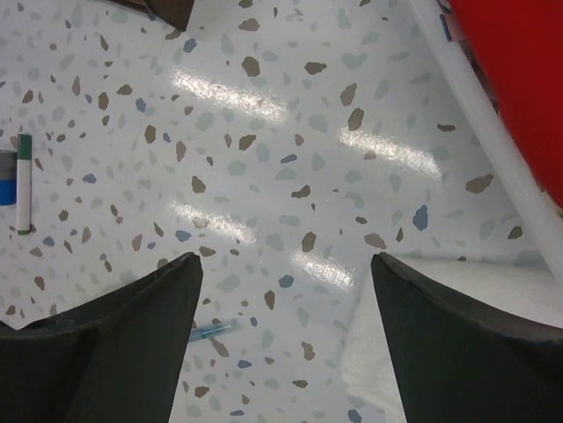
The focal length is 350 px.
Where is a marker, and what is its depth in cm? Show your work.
Position in the image: (24, 140)
Edges: (23, 234), (24, 134)
Size in pixels = √((24 − 23)² + (234 − 134)²) = 100 px
True size ≈ 12.2 cm
Distance from the camera = focal length × true size ÷ size in pixels = 350 × 12.2 ÷ 100 = 42.7 cm
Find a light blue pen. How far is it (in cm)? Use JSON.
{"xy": [212, 330], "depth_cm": 36.4}
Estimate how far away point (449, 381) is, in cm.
7.8
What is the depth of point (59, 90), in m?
0.394
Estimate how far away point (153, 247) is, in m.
0.379
